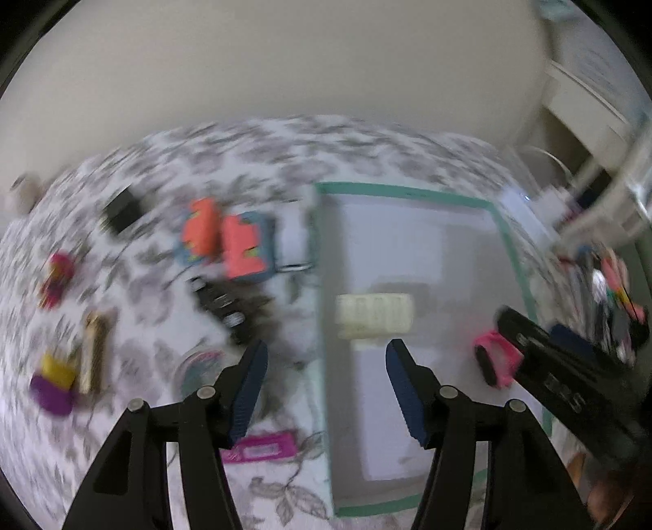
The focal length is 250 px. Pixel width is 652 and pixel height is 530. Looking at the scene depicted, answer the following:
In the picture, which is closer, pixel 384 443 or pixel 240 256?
pixel 384 443

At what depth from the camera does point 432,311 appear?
0.720 feet

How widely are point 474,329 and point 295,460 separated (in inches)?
7.99

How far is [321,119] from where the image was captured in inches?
13.77

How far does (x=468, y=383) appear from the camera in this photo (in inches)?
7.50

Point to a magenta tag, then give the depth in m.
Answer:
(261, 447), 0.152 m

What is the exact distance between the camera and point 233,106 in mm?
335

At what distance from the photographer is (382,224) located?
10.16 inches

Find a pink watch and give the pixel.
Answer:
[495,363]

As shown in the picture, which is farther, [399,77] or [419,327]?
[399,77]

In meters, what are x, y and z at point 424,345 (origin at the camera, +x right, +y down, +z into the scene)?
(0.088, 0.058, 0.205)

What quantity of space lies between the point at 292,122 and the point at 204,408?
40.2cm

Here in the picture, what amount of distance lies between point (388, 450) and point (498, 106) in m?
0.62

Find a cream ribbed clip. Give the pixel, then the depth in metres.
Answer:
[373, 316], 0.164 metres

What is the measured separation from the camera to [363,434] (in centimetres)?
17.0

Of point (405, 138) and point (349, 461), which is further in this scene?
point (405, 138)

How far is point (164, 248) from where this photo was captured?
228 mm

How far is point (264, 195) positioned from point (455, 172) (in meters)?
0.29

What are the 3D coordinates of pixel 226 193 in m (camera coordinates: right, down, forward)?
(-0.115, -0.102, 0.265)

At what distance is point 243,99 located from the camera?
1.076 feet

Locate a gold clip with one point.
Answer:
(94,353)
